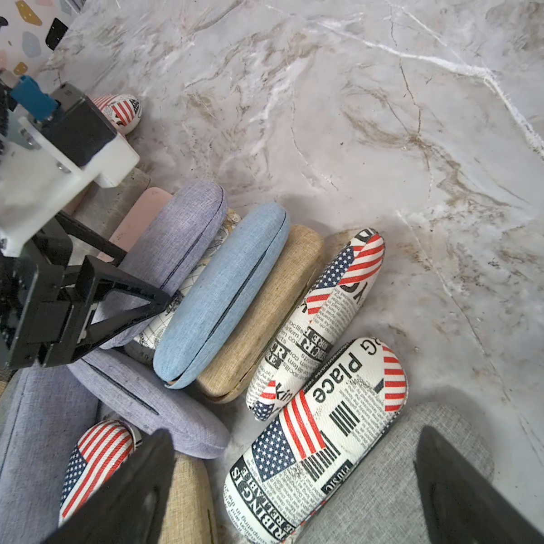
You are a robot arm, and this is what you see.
which direction should the robot hand go, and how much, to face the grey case at <384, 470> straight on
[A] left: 0.057m, up: 0.109m [B] left: 0.057m, down: 0.109m [C] right: 0.057m, up: 0.109m [D] right: 0.057m, down: 0.109m
D

I'm teleoperating. How do I nudge the gripper in its own frame to get to the flag-printed newsprint case at <313, 448>?
[A] right: 0.012m, up: 0.111m, forward: 0.077m [B] right: 0.012m, down: 0.111m, forward: 0.077m
B

Q: how far are the fingertips from the lavender case at <186, 221>?
[A] 0.191m [B] 0.115m
A

Give me the range from the camera to the grey case at <384, 470>.
[A] 0.197m [B] 0.099m
A

